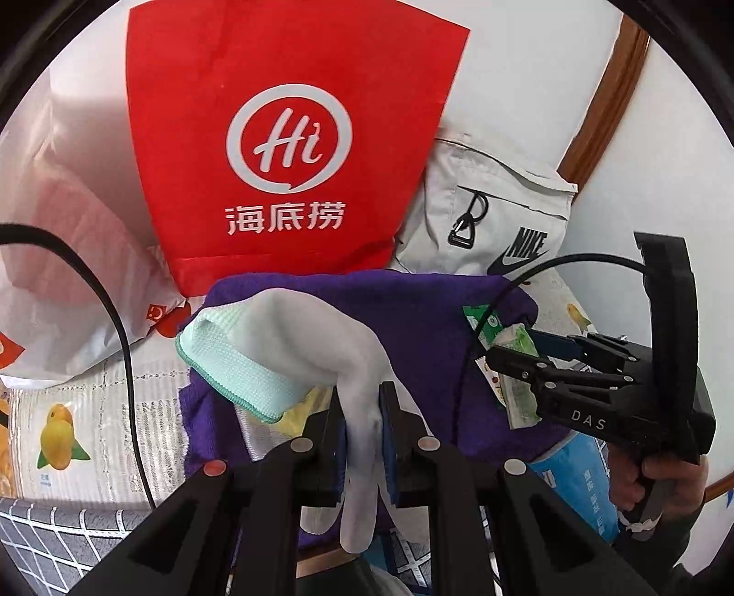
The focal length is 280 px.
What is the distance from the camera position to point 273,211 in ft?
0.659

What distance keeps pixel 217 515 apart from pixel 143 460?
0.188 m

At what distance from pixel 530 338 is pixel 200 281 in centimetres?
30.3

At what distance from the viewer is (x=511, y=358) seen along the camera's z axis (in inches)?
6.76

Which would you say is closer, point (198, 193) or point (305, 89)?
point (305, 89)

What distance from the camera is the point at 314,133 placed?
157 mm

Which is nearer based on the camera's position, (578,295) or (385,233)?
(385,233)

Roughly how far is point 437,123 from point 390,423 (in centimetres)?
21.2

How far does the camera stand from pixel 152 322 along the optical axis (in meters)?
0.215

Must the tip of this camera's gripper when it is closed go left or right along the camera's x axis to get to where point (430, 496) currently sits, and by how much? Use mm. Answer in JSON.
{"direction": "right", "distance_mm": 18}

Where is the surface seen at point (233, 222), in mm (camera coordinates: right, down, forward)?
(-101, -76, 197)

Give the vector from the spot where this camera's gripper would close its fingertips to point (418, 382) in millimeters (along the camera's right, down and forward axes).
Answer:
(53, 24, 120)

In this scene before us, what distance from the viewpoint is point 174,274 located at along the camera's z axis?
0.733ft

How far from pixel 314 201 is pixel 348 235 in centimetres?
5.0

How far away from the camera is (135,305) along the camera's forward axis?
0.191 meters

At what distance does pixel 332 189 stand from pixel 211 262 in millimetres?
125

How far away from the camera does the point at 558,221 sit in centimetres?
34.1

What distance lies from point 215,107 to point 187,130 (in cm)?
2.5

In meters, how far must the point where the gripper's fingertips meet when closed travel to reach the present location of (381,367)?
0.023

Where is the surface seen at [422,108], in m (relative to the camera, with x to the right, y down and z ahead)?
(0.045, -0.153, 0.159)

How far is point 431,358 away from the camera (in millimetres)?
269

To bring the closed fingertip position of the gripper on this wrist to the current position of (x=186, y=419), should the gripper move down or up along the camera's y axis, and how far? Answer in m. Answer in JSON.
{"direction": "down", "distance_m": 0.034}

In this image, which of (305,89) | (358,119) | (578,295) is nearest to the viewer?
(305,89)

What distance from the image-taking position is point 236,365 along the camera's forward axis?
0.396 feet

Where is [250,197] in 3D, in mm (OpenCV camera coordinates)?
(-82, -90, 184)

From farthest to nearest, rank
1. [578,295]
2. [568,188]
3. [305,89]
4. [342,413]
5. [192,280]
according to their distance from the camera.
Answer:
1. [578,295]
2. [568,188]
3. [192,280]
4. [305,89]
5. [342,413]

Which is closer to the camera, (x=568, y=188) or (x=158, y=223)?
(x=158, y=223)
